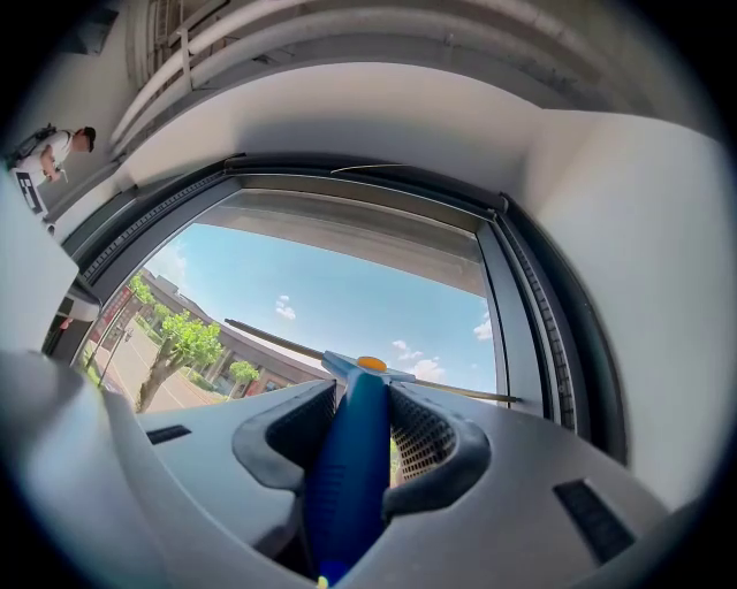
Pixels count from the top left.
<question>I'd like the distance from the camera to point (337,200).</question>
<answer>I'd estimate 44.6 centimeters.</answer>
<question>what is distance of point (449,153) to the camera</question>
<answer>It's about 33.7 centimeters away.</answer>
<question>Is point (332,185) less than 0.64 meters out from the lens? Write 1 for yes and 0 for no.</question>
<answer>1</answer>
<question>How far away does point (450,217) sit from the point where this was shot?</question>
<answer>I'd say 37.6 centimeters.</answer>
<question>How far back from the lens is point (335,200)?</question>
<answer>44.8 centimeters.</answer>
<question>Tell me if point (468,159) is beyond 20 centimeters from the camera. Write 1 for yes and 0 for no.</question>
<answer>1</answer>
